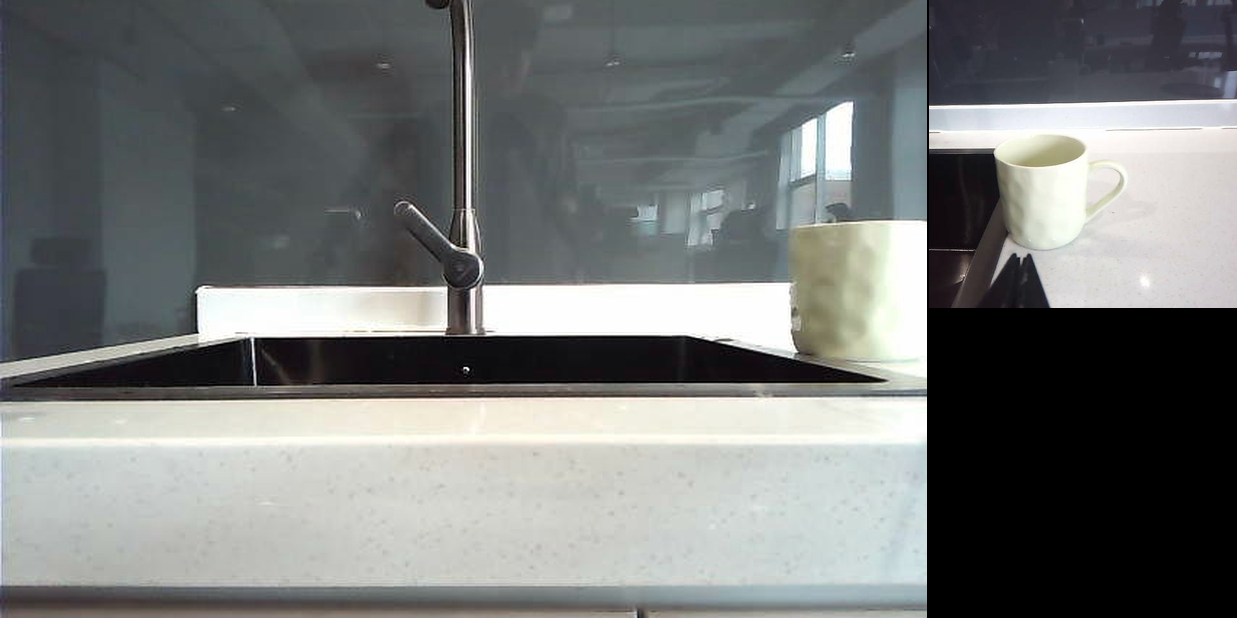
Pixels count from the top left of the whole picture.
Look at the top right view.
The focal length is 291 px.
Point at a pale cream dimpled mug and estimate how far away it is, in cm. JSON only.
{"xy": [1045, 190], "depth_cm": 25.6}
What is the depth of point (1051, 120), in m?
0.602
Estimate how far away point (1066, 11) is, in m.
0.547
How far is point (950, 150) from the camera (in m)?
0.509
